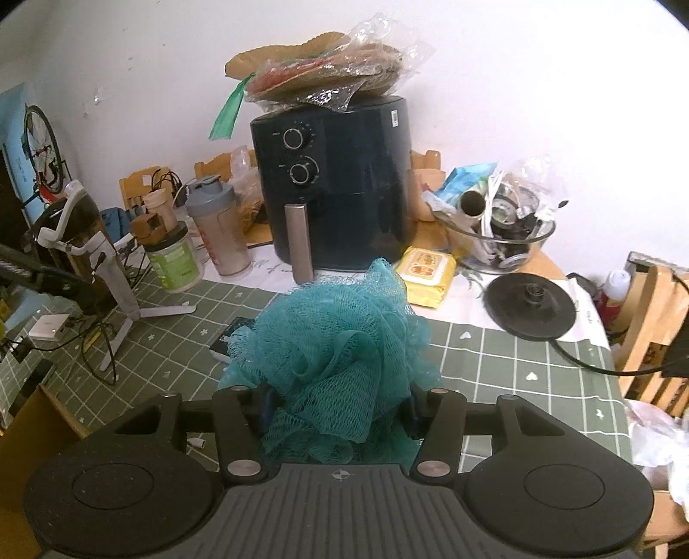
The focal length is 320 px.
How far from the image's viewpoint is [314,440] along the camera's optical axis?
10.4 centimetres

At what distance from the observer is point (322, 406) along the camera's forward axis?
101mm

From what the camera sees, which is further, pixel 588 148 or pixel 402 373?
pixel 588 148

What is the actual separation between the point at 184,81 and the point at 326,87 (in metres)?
0.879

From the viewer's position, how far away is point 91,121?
1.170 m

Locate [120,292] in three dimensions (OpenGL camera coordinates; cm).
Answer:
(-38.7, 1.2, -47.7)

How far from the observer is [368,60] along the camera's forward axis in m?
0.339

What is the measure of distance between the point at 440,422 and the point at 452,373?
0.329m

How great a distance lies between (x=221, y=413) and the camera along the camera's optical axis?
80 millimetres

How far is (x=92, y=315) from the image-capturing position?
58.2 cm

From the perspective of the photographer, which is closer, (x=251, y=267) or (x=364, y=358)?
(x=364, y=358)

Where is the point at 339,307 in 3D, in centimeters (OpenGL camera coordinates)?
(0.0, -0.3, -11.8)

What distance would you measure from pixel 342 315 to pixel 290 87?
0.385 metres

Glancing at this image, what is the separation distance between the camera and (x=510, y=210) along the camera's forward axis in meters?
0.452

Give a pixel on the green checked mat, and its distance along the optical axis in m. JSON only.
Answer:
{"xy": [495, 357], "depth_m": 0.385}

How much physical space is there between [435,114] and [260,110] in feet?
1.698

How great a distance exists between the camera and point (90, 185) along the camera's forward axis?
1.513 metres

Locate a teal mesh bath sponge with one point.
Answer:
(340, 344)

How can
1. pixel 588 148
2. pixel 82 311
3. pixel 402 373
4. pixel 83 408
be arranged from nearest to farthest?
pixel 402 373, pixel 83 408, pixel 588 148, pixel 82 311
